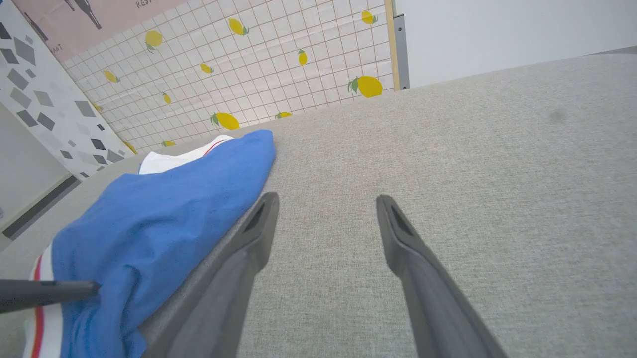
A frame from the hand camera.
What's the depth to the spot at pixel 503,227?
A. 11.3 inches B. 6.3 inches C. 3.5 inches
B
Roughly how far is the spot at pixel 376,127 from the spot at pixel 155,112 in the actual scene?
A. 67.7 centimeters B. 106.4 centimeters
B
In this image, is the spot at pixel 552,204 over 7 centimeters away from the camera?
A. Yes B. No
A
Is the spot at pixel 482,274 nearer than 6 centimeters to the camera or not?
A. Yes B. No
B
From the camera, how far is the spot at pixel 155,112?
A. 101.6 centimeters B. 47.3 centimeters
A
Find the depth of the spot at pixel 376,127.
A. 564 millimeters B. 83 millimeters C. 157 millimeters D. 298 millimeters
D
